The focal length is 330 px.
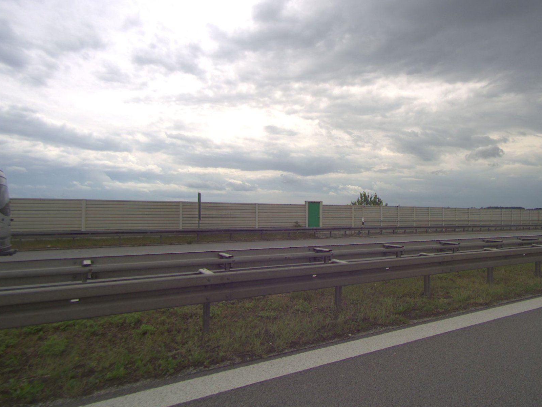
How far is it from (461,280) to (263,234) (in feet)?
49.3

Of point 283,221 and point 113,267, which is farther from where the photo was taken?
point 283,221

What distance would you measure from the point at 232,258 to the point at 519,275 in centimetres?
645

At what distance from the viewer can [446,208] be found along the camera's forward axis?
3115cm

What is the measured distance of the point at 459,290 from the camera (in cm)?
580

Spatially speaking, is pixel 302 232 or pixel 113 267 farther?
pixel 302 232

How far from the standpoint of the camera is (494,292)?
19.2 feet

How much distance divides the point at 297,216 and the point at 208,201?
6658 mm

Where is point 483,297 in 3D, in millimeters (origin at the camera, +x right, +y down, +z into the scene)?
(3515, 1493, 5458)

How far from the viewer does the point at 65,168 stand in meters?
9.45

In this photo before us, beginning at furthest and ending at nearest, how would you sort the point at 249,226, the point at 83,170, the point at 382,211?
1. the point at 382,211
2. the point at 249,226
3. the point at 83,170

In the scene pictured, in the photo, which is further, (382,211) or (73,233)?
(382,211)

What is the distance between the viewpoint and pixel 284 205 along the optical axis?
23.3 metres

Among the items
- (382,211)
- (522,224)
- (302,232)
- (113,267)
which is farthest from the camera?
(522,224)

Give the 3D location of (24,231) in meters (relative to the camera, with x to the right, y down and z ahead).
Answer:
(-6.41, 0.69, 8.76)

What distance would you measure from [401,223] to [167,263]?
24.4m

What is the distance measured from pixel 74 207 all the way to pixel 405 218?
25.5 m

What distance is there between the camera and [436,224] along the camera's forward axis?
2839 cm

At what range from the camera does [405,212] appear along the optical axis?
2843 cm

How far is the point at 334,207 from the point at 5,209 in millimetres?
20076

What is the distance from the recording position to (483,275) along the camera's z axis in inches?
271

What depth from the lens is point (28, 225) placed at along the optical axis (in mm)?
8811

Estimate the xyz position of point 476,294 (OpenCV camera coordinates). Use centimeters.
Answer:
(349, 149, 560)
